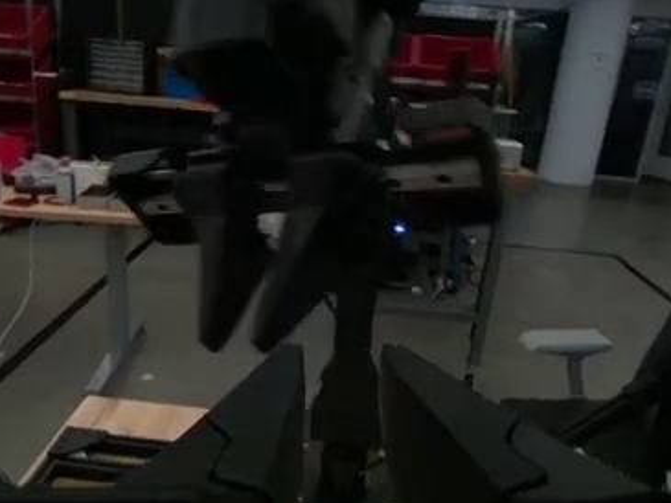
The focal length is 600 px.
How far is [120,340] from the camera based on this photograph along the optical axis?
2.710 m

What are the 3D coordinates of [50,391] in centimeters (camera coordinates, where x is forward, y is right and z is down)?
(246.6, -123.1, 60.7)

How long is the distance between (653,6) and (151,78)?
4.703 m

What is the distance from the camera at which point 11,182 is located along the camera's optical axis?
2433 mm

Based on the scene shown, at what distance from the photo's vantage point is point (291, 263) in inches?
9.10

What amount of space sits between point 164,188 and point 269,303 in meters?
0.099

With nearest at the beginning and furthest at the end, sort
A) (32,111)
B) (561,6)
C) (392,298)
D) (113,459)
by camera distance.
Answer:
1. (113,459)
2. (392,298)
3. (32,111)
4. (561,6)

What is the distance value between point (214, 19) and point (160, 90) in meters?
4.772

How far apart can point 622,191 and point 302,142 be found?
7.058 meters

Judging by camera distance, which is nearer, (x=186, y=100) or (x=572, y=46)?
(x=186, y=100)

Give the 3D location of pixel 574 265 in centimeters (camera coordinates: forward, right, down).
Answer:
(462.2, 180.3, 10.9)

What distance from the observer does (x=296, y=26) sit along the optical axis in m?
0.232

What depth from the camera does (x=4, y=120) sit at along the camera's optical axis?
15.116 ft

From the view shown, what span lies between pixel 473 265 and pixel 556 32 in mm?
3253

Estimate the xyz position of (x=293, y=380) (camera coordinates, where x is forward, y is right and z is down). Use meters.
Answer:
(0.087, -0.006, 0.019)

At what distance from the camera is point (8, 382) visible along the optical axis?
249.1 centimetres

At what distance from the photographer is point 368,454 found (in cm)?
71.2

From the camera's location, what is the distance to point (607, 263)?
4748 millimetres

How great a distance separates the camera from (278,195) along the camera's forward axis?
0.912 feet

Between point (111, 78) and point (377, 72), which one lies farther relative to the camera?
point (111, 78)

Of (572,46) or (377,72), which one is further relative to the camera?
(572,46)

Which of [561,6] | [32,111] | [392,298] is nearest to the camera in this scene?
[392,298]

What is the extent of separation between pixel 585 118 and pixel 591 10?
0.982 meters
